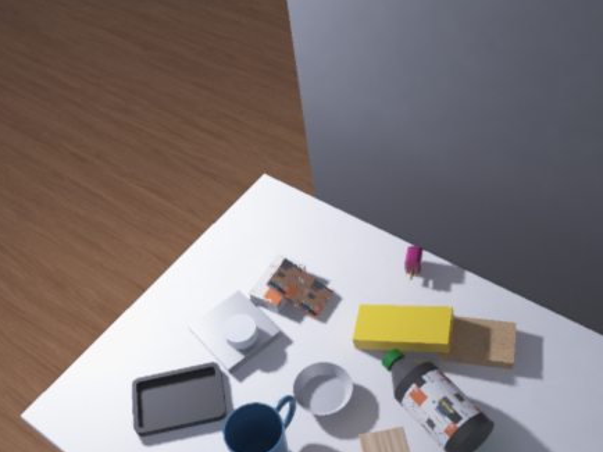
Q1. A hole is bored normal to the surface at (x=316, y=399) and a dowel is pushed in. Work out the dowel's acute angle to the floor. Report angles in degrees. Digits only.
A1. 90

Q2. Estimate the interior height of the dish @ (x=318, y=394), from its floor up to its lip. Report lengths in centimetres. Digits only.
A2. 1.6

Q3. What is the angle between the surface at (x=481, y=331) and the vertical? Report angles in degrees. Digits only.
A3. 90

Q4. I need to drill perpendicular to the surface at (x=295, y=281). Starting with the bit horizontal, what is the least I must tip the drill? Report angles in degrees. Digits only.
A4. 64

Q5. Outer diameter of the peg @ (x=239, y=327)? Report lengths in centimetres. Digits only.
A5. 4.7

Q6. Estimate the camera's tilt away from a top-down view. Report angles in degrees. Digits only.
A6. 42

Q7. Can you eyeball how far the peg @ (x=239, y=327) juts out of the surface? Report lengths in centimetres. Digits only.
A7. 1.8

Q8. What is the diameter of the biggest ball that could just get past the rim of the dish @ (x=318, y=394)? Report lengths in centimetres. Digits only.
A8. 7.8

